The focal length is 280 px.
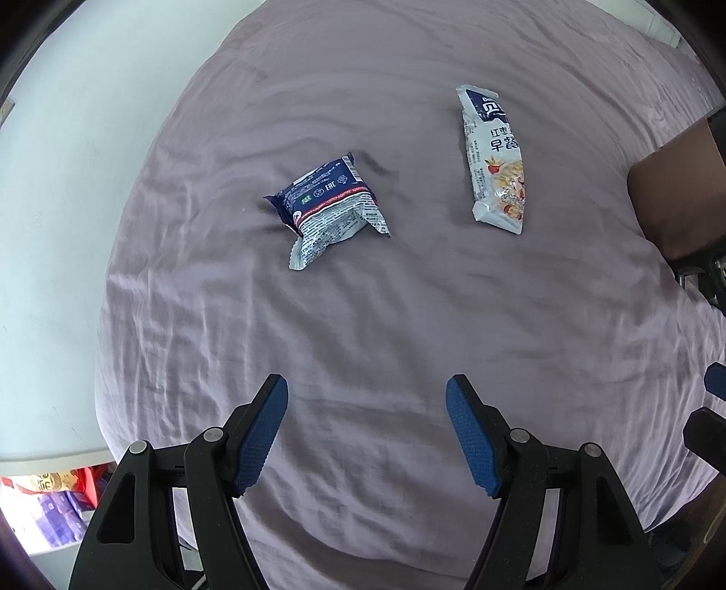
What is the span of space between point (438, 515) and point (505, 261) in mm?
191

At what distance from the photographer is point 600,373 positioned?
6.07 inches

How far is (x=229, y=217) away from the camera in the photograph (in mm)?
220

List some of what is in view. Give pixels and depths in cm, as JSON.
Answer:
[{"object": "square cookie packet", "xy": [329, 204], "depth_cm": 17.9}, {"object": "table", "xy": [363, 318], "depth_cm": 18.7}, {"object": "long cereal bar", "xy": [497, 164], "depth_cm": 17.8}, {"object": "bedsheet", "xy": [363, 341], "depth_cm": 18.4}]

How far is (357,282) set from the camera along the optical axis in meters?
0.193

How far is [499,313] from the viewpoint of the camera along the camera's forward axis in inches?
6.92

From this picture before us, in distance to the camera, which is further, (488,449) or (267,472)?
(267,472)

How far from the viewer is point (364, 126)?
0.703ft

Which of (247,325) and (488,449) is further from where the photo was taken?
(247,325)

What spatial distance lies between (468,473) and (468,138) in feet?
0.859

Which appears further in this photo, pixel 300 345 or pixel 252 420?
pixel 300 345

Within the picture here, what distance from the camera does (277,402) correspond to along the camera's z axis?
10.1 cm

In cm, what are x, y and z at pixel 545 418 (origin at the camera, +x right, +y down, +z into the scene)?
(12.8, 8.0, 15.6)

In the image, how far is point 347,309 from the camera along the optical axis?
19.0 cm

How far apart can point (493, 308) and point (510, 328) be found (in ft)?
0.061

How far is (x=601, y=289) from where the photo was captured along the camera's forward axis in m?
0.165

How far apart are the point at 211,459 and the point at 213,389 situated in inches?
6.18

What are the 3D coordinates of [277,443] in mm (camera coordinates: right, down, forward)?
(-64, 100, 179)
